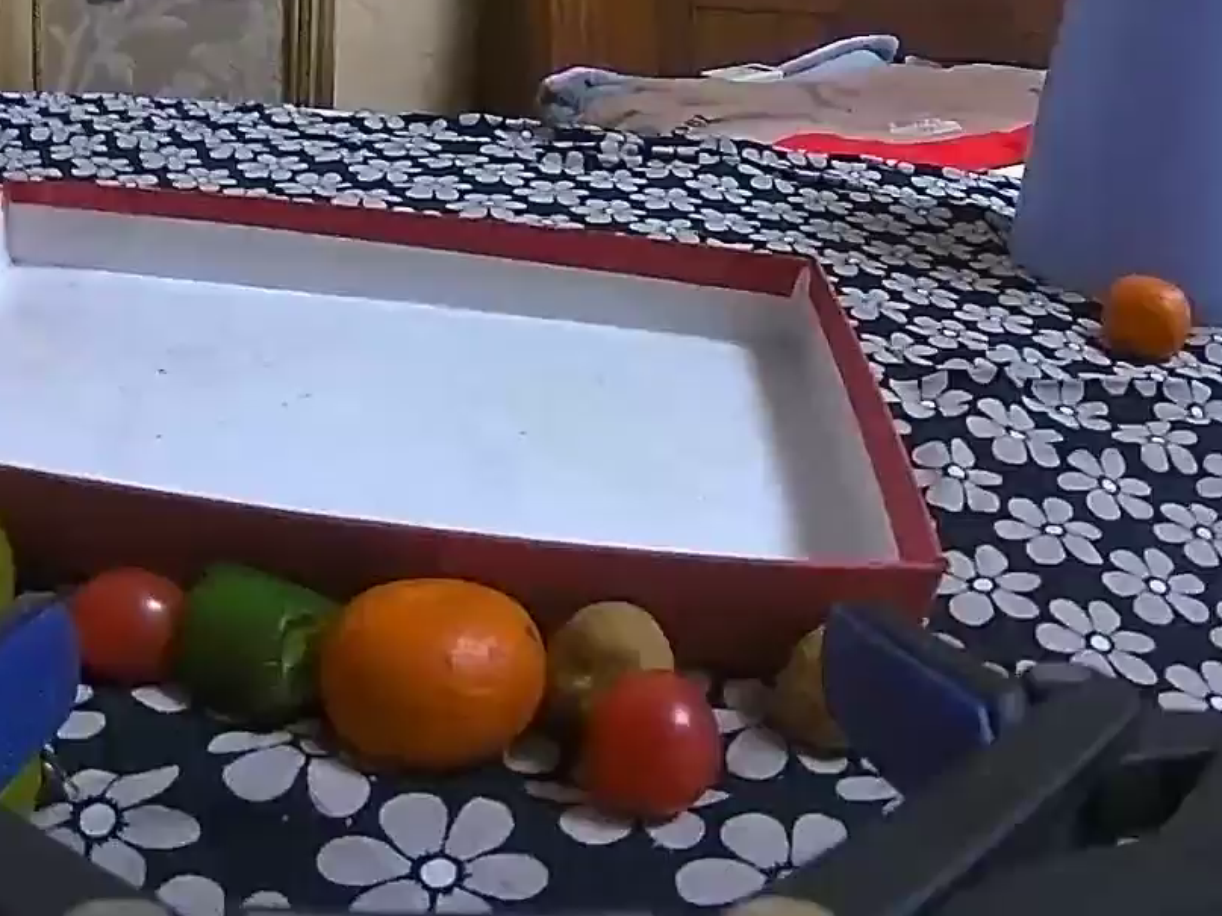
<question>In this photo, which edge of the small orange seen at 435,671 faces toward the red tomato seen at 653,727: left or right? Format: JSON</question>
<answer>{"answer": "right"}</answer>
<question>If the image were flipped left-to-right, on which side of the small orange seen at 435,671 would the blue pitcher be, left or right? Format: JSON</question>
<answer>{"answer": "left"}</answer>
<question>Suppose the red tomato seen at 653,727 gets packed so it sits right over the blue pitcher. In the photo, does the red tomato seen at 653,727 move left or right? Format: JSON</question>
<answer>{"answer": "right"}</answer>
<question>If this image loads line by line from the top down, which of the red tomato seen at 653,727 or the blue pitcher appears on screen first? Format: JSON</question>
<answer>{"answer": "the blue pitcher"}</answer>
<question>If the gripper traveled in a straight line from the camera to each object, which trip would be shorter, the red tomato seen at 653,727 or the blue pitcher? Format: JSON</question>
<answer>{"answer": "the red tomato"}</answer>
